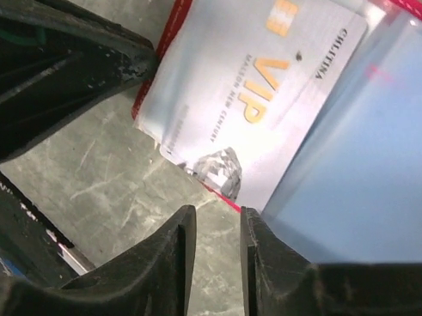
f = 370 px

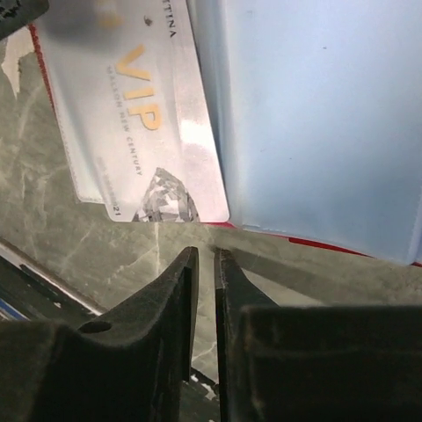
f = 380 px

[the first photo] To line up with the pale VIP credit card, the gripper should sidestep right.
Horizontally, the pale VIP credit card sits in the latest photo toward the left.
